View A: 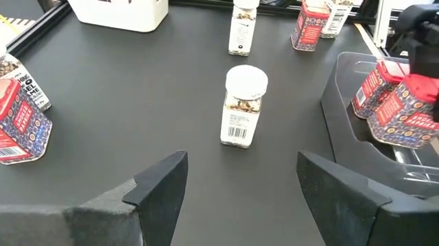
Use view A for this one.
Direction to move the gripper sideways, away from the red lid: left.
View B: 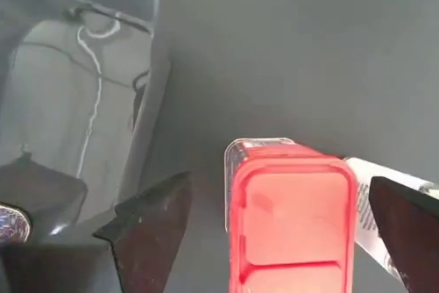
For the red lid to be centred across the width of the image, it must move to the left.
